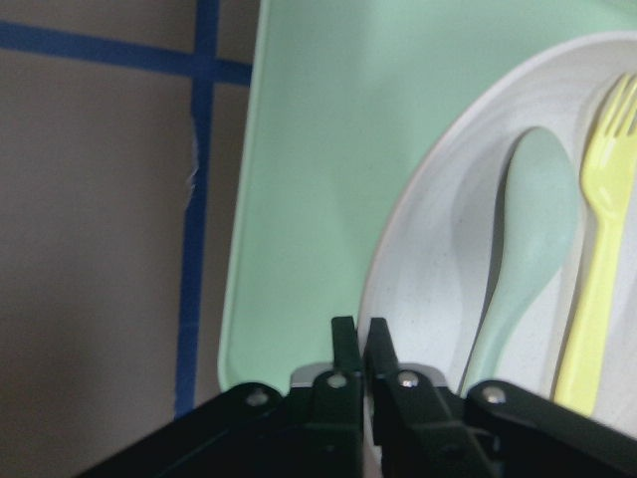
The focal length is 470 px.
Check whether the distance from the camera to the spot at pixel [604, 175] is below 8 cm. Yes or no?
Answer:
no
Between the spot at pixel [606, 122] and the spot at pixel [134, 423], which is nearer the lens?
Answer:
the spot at pixel [606, 122]
Could you work out the distance between the spot at pixel [134, 423] and the spot at pixel [321, 80]?
Answer:
approx. 19.5 cm
Who is nearer to the camera, the spot at pixel [106, 138] or the spot at pixel [361, 168]?
Answer:
the spot at pixel [106, 138]
How far is the spot at pixel [606, 122] away from the spot at pixel [106, 138]?
Answer:
approx. 21.1 cm
